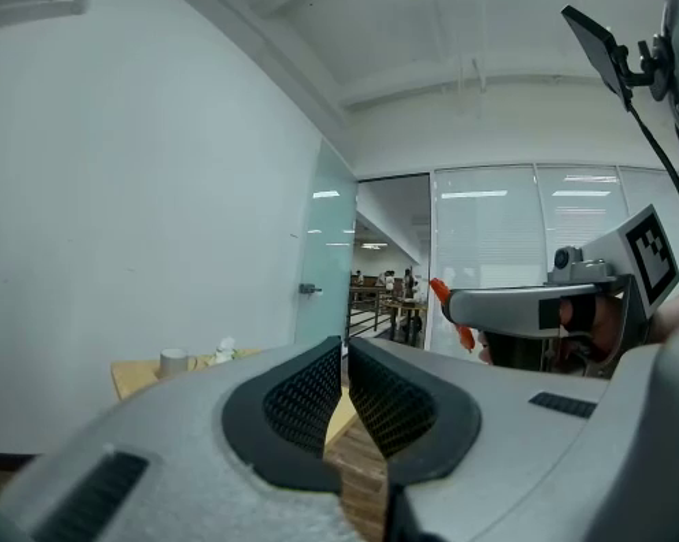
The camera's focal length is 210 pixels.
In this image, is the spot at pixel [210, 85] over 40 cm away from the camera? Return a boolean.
true
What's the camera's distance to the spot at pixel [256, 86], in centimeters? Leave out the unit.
103.2
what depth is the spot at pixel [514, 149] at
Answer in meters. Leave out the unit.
1.536
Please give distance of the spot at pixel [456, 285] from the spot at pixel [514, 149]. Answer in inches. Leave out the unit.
62.8
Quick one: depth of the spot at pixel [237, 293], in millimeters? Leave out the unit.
1196
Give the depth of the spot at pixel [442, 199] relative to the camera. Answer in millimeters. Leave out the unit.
1898
